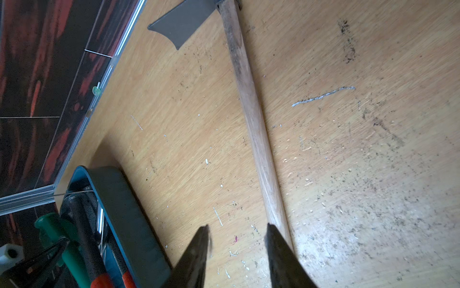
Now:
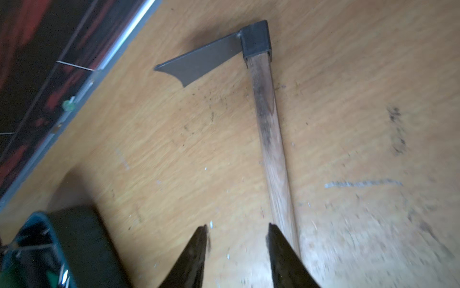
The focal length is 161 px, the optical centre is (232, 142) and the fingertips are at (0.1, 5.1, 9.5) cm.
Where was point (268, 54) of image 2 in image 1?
[236, 0]
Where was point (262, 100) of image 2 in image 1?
[231, 37]
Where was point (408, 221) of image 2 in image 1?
[362, 119]
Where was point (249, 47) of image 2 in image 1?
out of view
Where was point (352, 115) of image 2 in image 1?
[310, 37]
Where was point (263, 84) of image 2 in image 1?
[232, 24]
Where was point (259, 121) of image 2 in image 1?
[231, 56]
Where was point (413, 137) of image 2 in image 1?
[362, 43]
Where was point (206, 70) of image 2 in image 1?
[192, 29]
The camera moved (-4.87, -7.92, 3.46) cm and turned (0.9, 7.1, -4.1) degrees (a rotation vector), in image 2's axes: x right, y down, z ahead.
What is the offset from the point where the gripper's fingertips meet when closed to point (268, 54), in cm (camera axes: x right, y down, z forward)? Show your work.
Same point in image 1: (236, 0)
Lens distortion: small
Corrected for the turn = (236, 0) rotated by (-0.9, -7.1, 4.1) degrees = (226, 4)
Shift in y = 4 − 54 = -50 px
Pixels from centre = 4 − 142 = -138 px
Depth = (focal length × move down − pixels from centre × move ahead) / shift = (161 × (-7.92) − (-138) × 3.46) / (-50) = (-1275.12 − (-477.48)) / (-50) = -797.64 / (-50) = 16.0 cm
Right of the camera ≈ 3.6 cm
Down from the camera ≈ -8.1 cm
Offset = (right, down, depth) − fingertips = (3.6, -8.1, 16.0) − (0.1, 5.1, 9.5) = (3.5, -13.2, 6.5) cm
If I closed now, would that point be between the fingertips? no
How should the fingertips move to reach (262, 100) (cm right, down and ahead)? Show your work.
Same point in image 1: (231, 37)
Lens distortion: small, but non-square pixels can throw off triangulation
Depth by eye ≈ 17.0 cm
Right of the camera ≈ 3.1 cm
Down from the camera ≈ -4.2 cm
Offset = (right, down, depth) − fingertips = (3.1, -4.2, 17.0) − (0.1, 5.1, 9.5) = (3.0, -9.3, 7.5) cm
If I closed now, would that point be between the fingertips? no
